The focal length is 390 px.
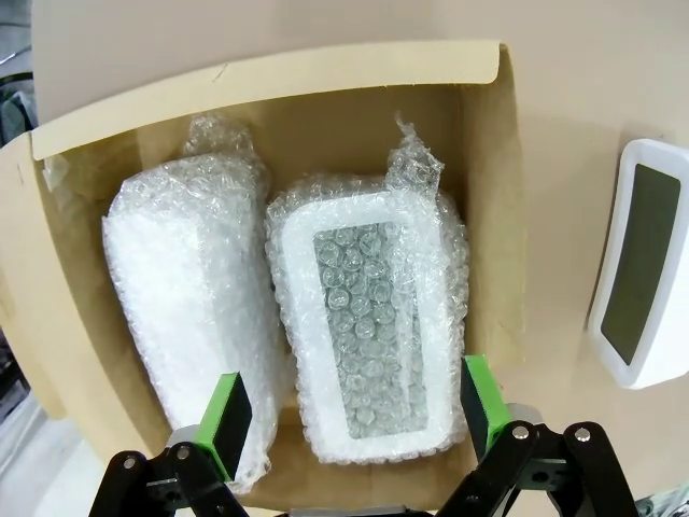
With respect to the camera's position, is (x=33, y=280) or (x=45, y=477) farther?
(x=45, y=477)

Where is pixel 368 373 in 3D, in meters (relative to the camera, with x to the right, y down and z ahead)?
(0.010, 0.050, 0.175)

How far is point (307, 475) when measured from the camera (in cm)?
22.8

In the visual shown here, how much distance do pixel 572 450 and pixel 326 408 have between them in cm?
12.2

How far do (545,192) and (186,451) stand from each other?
0.210 m

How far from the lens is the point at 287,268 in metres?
0.165

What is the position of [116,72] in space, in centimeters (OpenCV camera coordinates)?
(-13.8, -11.5, 18.6)

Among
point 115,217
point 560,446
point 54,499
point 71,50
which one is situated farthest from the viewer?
point 54,499

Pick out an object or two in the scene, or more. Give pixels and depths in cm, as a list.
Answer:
- box (492, 215): 14.6 cm

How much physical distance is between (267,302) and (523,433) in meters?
0.132

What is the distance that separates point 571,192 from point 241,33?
202 mm

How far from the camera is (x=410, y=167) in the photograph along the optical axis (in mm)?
139

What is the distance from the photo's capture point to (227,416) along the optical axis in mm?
115

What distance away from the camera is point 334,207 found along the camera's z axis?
0.504 feet

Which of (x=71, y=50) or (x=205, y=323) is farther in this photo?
(x=71, y=50)

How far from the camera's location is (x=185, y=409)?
0.176 m

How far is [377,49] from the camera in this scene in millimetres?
98

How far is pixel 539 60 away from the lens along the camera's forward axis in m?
0.170
